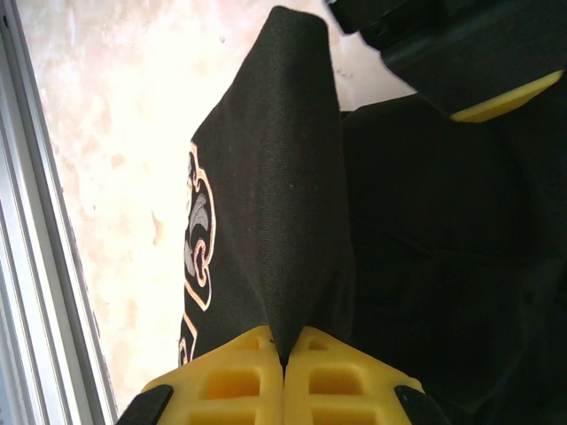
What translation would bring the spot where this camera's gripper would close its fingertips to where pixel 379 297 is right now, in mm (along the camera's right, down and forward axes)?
(46, 4, 74)

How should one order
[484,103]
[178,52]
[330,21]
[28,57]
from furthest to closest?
1. [28,57]
2. [178,52]
3. [330,21]
4. [484,103]

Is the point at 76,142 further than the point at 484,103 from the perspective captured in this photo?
Yes

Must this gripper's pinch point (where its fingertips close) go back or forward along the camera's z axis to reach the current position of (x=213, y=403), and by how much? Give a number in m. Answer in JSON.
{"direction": "back", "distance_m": 0.035}

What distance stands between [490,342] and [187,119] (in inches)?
8.15

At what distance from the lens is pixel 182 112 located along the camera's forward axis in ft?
0.751

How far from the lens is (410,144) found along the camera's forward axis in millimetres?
163

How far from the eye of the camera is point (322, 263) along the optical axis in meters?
0.083

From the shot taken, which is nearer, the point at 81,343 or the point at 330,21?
the point at 330,21

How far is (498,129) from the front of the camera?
0.147 meters

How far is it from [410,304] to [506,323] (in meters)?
0.038

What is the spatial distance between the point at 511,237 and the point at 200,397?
0.143m

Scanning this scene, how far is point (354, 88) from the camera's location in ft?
0.600

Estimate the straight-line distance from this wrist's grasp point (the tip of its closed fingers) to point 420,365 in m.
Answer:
0.093

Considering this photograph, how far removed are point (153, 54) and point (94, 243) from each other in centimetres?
14.5

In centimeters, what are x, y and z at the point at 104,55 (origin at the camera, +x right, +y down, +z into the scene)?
(-13.3, -12.0, 25.7)

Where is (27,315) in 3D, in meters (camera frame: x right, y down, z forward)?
(-0.219, 0.085, 0.294)

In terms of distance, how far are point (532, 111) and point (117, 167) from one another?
9.82 inches

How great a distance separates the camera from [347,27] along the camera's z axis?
82 millimetres

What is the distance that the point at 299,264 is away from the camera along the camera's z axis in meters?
0.076

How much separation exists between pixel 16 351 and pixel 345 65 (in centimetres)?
35.4

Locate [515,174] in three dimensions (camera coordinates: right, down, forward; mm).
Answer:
(98, -17, 145)

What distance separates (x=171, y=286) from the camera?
0.768 ft

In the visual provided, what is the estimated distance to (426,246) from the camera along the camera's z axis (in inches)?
6.35

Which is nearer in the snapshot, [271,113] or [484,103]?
[271,113]

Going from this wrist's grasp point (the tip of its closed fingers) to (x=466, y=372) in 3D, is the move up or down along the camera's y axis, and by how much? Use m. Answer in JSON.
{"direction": "down", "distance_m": 0.032}

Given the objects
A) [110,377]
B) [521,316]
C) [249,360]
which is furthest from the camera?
[110,377]
